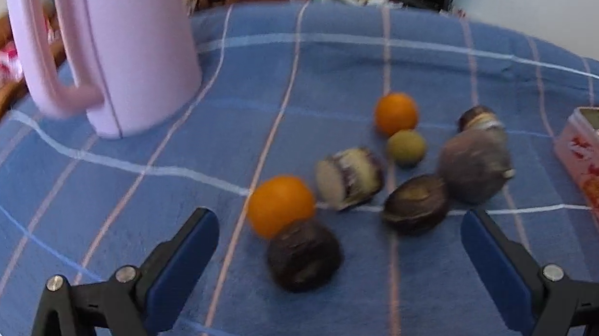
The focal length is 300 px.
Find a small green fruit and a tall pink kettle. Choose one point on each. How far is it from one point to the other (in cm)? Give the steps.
Small green fruit: pixel (406, 148), depth ≈ 20.0 cm
Tall pink kettle: pixel (106, 15), depth ≈ 15.8 cm
Offset across the image ≈ 24.3 cm
Depth offset = 20.0 - 15.8 = 4.2 cm
Distance = √(offset across the image² + depth offset²) = √(24.3² + 4.2²) = 24.7 cm
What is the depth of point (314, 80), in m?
0.279
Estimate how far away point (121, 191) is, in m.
0.165
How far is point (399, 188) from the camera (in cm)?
17.2
